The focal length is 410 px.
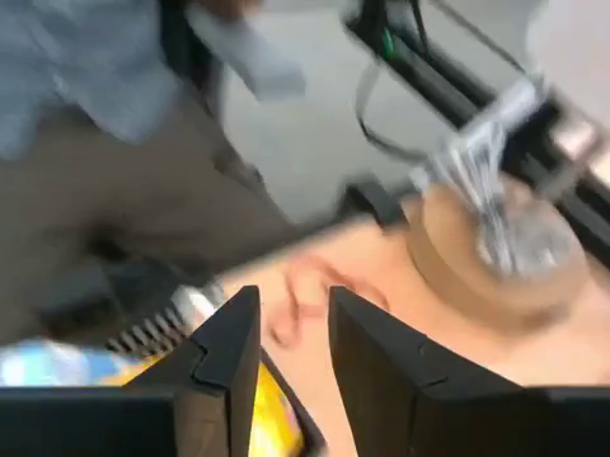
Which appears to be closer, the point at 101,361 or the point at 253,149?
the point at 101,361

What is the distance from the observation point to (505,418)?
0.046 meters

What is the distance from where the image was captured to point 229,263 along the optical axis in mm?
316

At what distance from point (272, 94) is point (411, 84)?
0.645 feet

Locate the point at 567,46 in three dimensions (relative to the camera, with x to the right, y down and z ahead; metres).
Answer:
(0.129, -0.090, 0.218)

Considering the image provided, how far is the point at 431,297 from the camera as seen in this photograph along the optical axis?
0.340m

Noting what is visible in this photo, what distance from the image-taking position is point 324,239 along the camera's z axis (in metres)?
0.350

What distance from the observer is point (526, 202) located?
329mm

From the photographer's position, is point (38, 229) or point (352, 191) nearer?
point (352, 191)

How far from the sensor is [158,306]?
0.261 metres

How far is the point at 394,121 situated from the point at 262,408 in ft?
5.212

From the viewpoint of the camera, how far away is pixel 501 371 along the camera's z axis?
0.315 meters

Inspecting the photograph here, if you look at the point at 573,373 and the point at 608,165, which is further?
the point at 608,165

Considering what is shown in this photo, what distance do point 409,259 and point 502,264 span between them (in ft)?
0.231

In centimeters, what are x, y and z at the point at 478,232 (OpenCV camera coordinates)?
(13.2, 0.3, 33.2)

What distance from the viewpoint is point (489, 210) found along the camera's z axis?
1.078 feet

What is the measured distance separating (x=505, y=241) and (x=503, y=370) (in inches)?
3.70

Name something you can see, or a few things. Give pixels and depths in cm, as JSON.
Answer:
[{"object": "crayon box", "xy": [267, 405], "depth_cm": 20.0}, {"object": "blue shirt", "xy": [23, 76], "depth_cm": 55.2}]
